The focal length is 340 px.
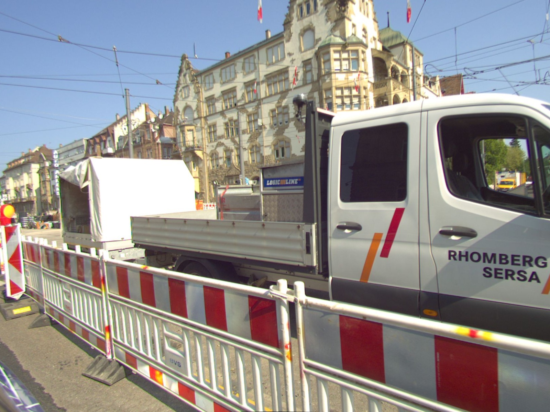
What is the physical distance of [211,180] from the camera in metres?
4.87

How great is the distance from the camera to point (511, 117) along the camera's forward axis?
248 cm

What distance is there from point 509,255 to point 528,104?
0.99 m

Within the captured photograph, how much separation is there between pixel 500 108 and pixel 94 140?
260 ft

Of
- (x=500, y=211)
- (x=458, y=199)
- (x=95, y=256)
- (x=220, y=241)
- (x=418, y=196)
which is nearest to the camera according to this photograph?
(x=500, y=211)

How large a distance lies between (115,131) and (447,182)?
7127 cm

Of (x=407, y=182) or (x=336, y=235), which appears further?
(x=336, y=235)

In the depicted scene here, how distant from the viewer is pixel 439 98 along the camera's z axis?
8.65ft

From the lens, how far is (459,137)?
2.46 m

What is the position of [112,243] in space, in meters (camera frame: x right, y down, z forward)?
(-3.17, 0.72, 6.71)

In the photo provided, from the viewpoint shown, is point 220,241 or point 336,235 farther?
point 220,241

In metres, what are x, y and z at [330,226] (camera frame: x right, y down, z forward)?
(0.54, 0.19, 3.34)

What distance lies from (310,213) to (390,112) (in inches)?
43.9

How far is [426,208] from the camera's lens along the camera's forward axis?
8.59 feet

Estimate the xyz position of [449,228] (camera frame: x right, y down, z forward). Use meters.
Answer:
(1.29, 0.16, 2.53)

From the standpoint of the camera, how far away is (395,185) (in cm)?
277

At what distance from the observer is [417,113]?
2714mm

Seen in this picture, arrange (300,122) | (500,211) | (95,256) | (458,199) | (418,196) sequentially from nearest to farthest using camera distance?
1. (500,211)
2. (458,199)
3. (418,196)
4. (300,122)
5. (95,256)

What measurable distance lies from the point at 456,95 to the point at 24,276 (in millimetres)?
8838

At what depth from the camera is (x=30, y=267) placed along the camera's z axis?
9.08 metres

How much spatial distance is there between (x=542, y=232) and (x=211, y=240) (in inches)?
124

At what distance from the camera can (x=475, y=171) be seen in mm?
2370
